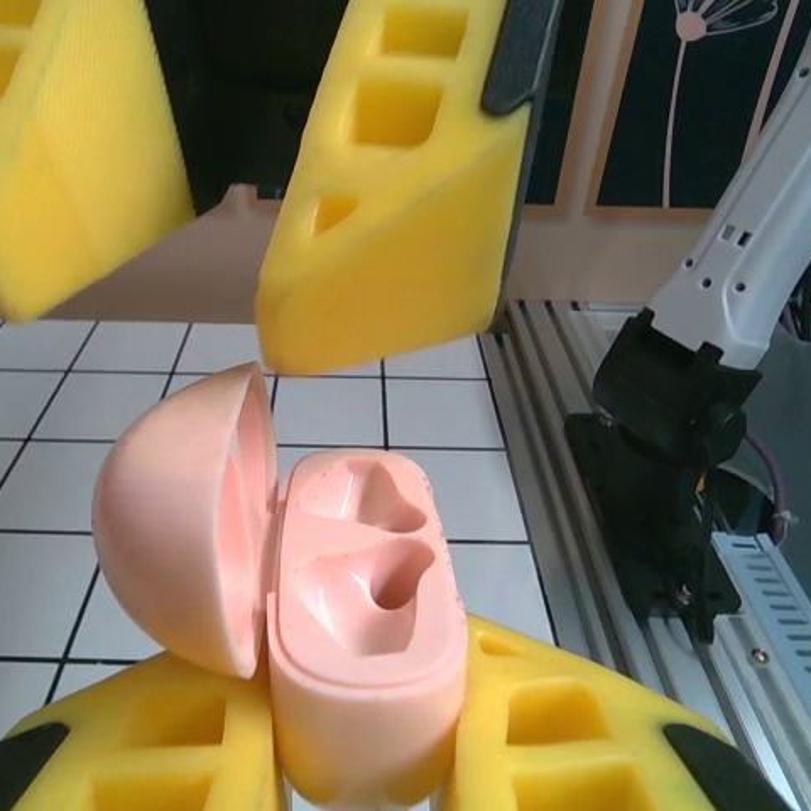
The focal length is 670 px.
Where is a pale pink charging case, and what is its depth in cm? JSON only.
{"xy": [357, 592], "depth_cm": 7.6}
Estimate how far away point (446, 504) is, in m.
0.504
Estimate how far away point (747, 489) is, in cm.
51.5
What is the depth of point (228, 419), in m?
0.071
